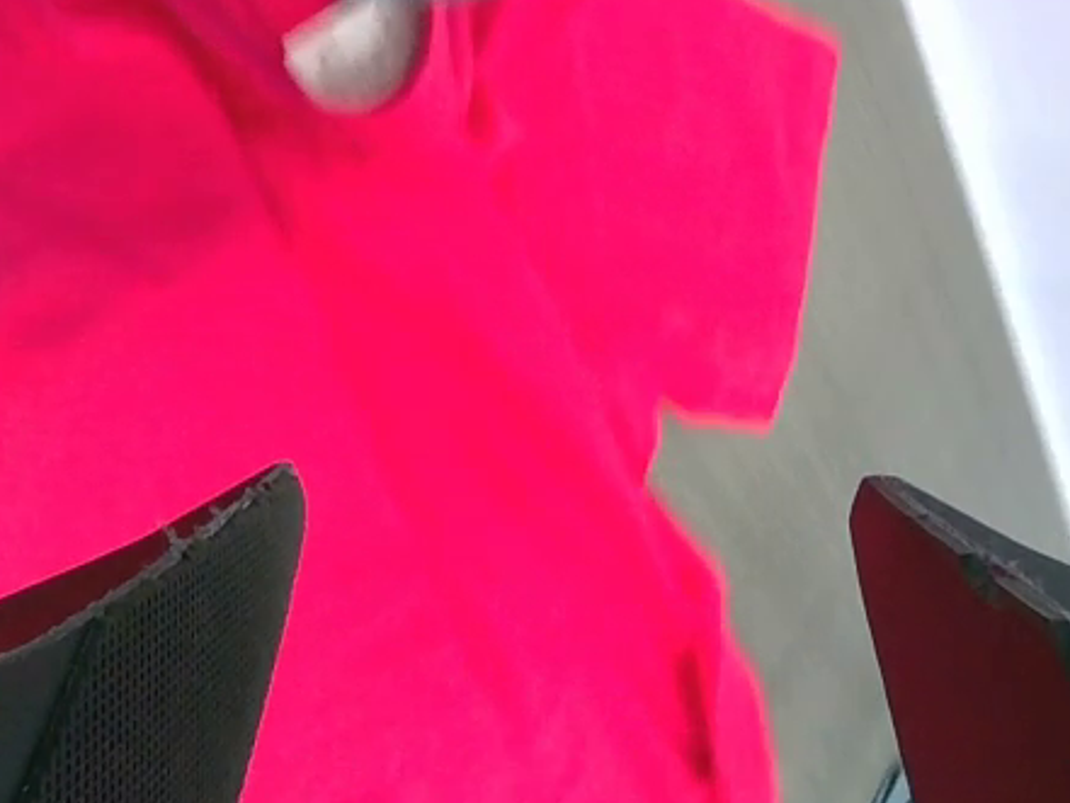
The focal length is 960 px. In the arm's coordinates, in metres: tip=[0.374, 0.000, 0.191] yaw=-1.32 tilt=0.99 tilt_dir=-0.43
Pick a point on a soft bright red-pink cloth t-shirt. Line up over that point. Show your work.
Soft bright red-pink cloth t-shirt: pixel (158, 280)
Where the gripper would land: (167, 364)
Offset right in the picture: about -0.001 m
Offset up in the picture: about 0.024 m
Picture right, in the arm's axes = (cos(yaw), sin(yaw)) = (cos(-1.32), sin(-1.32)) = (0.248, -0.969)
Picture up, in the arm's axes = (-sin(yaw), cos(yaw)) = (0.969, 0.248)
Move = offset right * picture right + offset up * picture up = -0.001 * (0.248, -0.969) + 0.024 * (0.969, 0.248) = (0.023, 0.007) m
Goal = tip + move = (0.374, 0.000) + (0.023, 0.007) = (0.397, 0.007) m
Distance to move = sqrt(0.023^2 + 0.007^2) = 0.024 m
Lined up before moving (within 0.02 m)? 0.024 >= 0.02, so no
